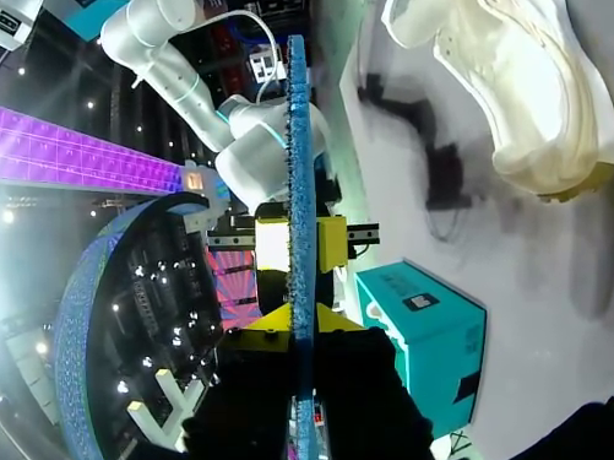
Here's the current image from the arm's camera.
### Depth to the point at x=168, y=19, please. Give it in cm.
28.2cm from the camera.

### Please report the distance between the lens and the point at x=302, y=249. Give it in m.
Estimated at 0.077m.

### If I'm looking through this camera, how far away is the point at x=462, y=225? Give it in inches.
It's 14.0in away.

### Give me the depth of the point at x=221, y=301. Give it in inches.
Close to 288.9in.

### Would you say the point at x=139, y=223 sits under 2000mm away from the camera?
Nope

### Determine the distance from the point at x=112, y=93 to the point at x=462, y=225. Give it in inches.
It comes to 272.0in.

